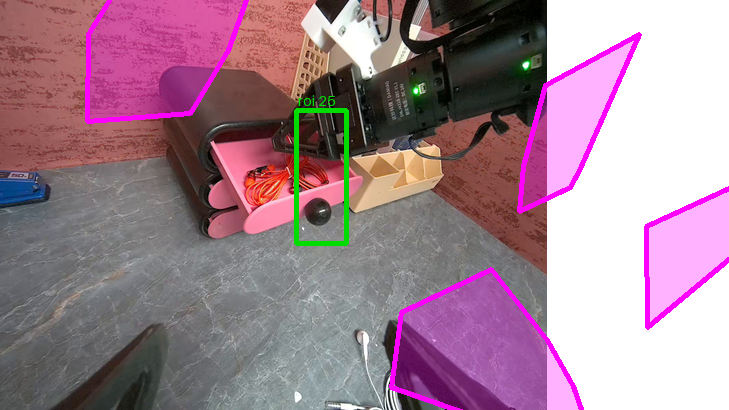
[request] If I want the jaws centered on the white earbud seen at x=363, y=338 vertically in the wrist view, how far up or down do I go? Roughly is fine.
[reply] 19 cm down
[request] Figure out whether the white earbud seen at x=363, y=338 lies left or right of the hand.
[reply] right
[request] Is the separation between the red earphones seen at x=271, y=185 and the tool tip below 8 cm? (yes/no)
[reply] no
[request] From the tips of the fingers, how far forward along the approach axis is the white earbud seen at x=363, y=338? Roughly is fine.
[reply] roughly 13 cm
